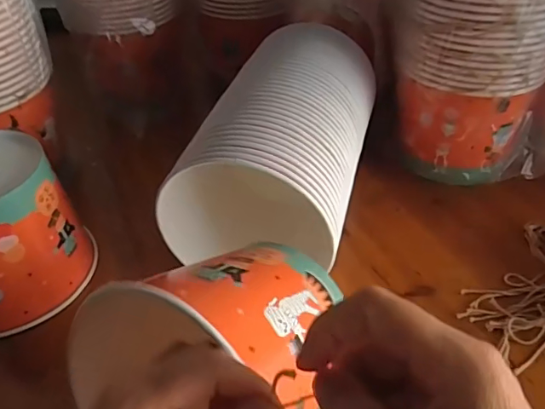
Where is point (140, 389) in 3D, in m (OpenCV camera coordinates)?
(-0.054, 0.076, 0.202)

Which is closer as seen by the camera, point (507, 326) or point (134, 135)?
point (507, 326)

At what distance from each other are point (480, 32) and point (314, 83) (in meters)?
0.162

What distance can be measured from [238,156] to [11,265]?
22.9cm

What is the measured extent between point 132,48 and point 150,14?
52 mm

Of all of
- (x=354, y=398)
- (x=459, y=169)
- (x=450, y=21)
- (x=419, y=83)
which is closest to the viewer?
(x=354, y=398)

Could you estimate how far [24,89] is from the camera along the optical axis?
0.535 meters

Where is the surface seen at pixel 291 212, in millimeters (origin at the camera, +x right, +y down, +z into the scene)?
(20, 8, 508)

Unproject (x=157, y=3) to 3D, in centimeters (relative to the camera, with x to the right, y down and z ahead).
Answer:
(-15.3, -26.7, 65.6)

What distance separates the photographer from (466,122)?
0.542 metres

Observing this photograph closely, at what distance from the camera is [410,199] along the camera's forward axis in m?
0.588

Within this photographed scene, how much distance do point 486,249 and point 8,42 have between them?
54.3 cm

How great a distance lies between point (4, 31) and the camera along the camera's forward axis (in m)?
0.491

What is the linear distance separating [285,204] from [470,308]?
0.665ft

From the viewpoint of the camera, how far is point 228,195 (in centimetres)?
48.7

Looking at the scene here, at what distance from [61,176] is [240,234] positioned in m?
0.282

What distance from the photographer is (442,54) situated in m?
0.492

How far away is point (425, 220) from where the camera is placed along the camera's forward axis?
56.5 centimetres

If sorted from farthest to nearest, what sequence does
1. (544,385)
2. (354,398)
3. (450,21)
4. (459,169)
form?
1. (459,169)
2. (450,21)
3. (544,385)
4. (354,398)

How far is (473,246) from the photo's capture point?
0.536 metres

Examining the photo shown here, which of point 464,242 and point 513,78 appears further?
point 464,242

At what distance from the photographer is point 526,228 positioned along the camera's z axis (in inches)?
21.16

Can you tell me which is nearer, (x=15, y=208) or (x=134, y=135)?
(x=15, y=208)
